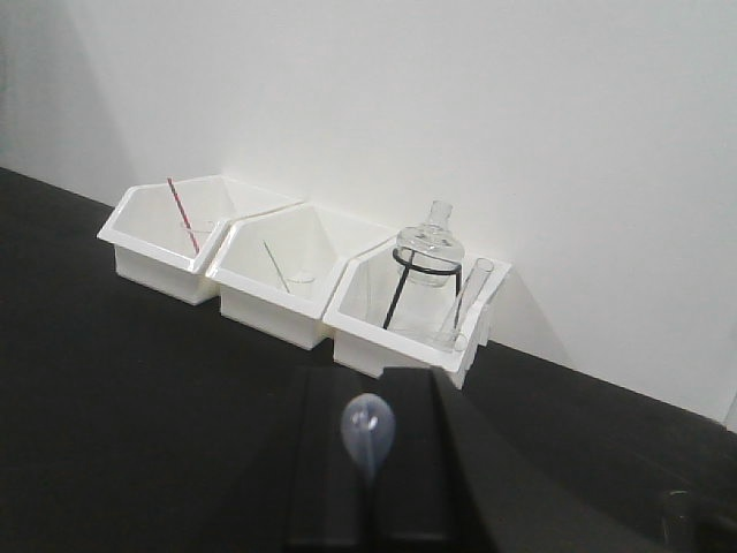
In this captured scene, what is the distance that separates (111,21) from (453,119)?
590mm

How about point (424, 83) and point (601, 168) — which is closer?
point (601, 168)

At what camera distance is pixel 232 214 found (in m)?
0.897

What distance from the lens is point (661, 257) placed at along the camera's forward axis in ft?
2.266

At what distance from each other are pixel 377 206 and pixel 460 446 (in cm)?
73.9

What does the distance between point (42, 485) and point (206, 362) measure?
0.679 feet

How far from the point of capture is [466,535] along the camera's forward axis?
76mm

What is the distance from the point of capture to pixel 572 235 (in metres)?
0.724

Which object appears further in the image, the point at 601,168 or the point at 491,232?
the point at 491,232

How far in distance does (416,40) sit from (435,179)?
181 millimetres

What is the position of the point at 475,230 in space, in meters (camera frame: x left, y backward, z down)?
(-0.143, -0.772, -0.037)

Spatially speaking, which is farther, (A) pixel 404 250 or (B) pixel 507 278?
(B) pixel 507 278

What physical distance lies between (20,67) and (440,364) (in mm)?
944

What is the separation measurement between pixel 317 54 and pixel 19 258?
18.91 inches

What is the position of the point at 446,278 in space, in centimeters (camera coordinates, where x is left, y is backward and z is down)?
(-8.7, -64.4, 2.3)

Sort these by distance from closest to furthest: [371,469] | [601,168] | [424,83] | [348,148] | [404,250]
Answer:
[371,469] < [404,250] < [601,168] < [424,83] < [348,148]

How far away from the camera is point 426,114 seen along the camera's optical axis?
0.762m

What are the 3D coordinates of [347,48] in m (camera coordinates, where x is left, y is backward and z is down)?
(0.031, -0.784, -0.288)

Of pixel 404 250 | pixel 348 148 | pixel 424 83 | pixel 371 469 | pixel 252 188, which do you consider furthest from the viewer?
pixel 252 188

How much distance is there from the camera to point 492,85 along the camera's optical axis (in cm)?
72.3

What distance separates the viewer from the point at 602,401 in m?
0.689

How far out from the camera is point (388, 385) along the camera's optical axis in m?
0.110

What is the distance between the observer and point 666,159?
668 mm
